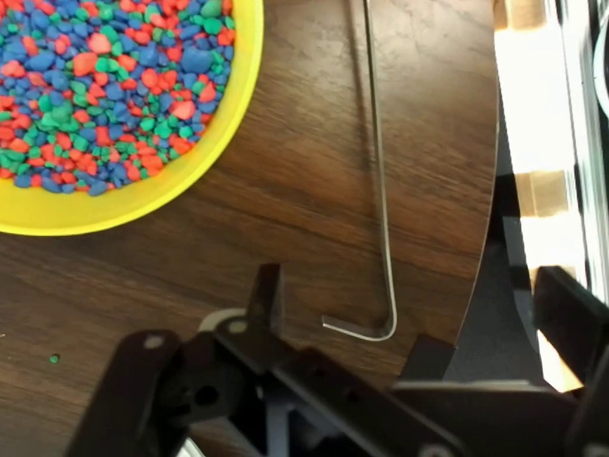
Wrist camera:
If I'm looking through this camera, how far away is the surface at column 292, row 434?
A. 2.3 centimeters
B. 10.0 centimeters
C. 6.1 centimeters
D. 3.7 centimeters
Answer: B. 10.0 centimeters
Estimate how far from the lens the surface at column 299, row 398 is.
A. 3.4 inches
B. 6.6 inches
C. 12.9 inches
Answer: A. 3.4 inches
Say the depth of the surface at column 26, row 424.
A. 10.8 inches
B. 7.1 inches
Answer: A. 10.8 inches
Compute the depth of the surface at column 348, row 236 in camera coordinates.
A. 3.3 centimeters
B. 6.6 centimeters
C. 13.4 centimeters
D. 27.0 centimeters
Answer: D. 27.0 centimeters
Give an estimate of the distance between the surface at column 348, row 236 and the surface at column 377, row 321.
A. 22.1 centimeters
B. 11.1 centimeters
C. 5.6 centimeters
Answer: C. 5.6 centimeters
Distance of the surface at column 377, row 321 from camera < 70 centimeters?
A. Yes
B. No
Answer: A. Yes
